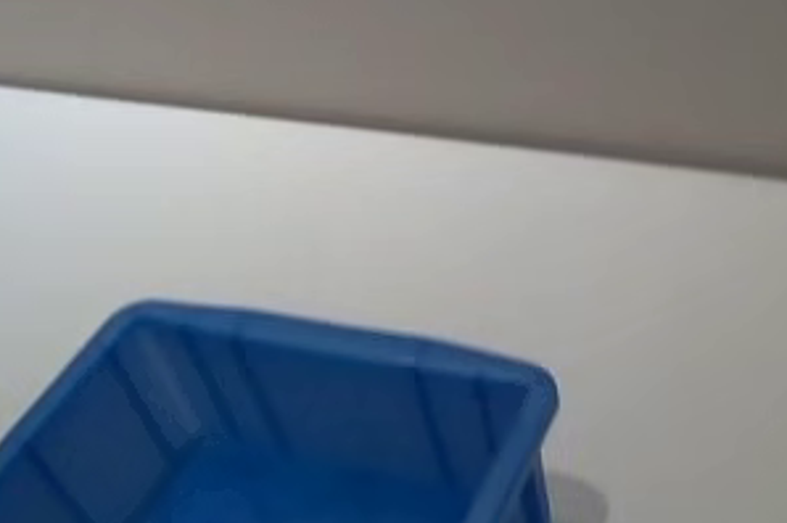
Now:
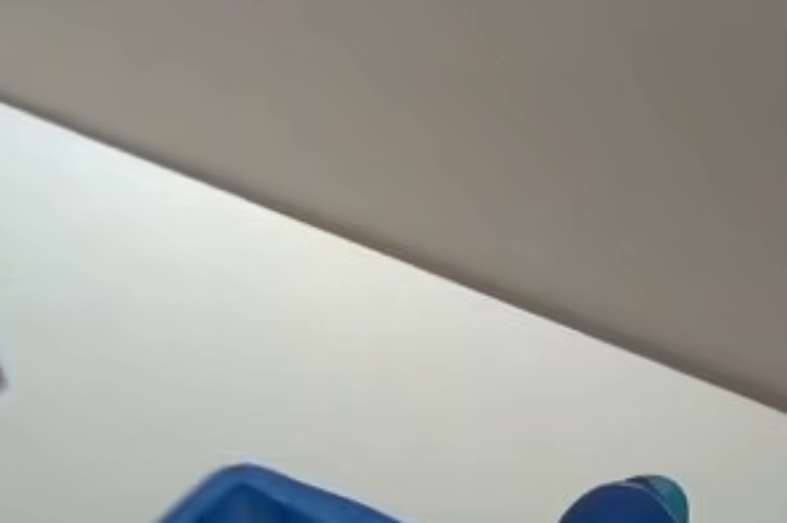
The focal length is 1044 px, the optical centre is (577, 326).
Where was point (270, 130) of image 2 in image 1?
[134, 26]
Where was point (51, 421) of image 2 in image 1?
out of view
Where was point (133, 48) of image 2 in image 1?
out of view
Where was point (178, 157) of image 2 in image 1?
[61, 77]
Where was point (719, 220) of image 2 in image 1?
out of view
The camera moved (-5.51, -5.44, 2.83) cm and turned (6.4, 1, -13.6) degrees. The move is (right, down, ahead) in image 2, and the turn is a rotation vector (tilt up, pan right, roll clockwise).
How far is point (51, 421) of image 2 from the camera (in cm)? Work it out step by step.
Same point in image 1: out of view, so can't triangulate
Estimated depth ≈ 47.0 cm
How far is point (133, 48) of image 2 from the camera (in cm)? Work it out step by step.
Same point in image 1: out of view, so can't triangulate
Estimated depth ≈ 61.6 cm
